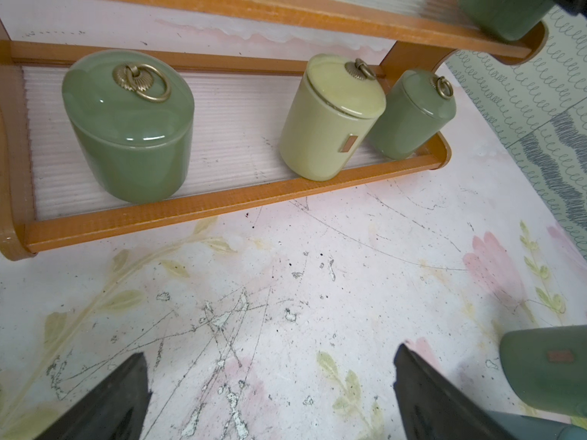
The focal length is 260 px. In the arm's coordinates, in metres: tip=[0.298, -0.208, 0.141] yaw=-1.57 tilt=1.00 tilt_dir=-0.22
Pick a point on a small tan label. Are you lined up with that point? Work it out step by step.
Small tan label: pixel (561, 356)
Spot straight below the gripper: (220, 370)
Offset right in the picture ≈ 0.330 m
Offset up in the picture ≈ 0.010 m
Picture right, in the arm's axes = (cos(yaw), sin(yaw)) = (cos(-1.57), sin(-1.57)) = (0.001, -1.000)
Picture up, in the arm's axes = (-sin(yaw), cos(yaw)) = (1.000, 0.001)
Move = offset right × picture right + offset up × picture up = 0.330 × (0.001, -1.000) + 0.010 × (1.000, 0.001) = (0.010, -0.330) m
New position = tip + move = (0.298, -0.208) + (0.010, -0.330) = (0.308, -0.538) m
Distance to move = √(0.010² + (-0.330)²) = 0.330 m
Lined up (within 0.02 m)? 0.330 ≥ 0.02, so no
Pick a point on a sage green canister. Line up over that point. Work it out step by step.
Sage green canister: pixel (127, 97)
Spot straight below the gripper: (220, 370)
Offset right in the picture ≈ -0.082 m
Offset up in the picture ≈ 0.129 m
Picture right, in the arm's axes = (cos(yaw), sin(yaw)) = (cos(-1.57), sin(-1.57)) = (0.001, -1.000)
Picture up, in the arm's axes = (-sin(yaw), cos(yaw)) = (1.000, 0.001)
Move = offset right × picture right + offset up × picture up = -0.082 × (0.001, -1.000) + 0.129 × (1.000, 0.001) = (0.129, 0.082) m
New position = tip + move = (0.298, -0.208) + (0.129, 0.082) = (0.427, -0.126) m
Distance to move = √(0.129² + 0.082²) = 0.153 m
Lined up before the move (within 0.02 m)? 0.153 ≥ 0.02, so no
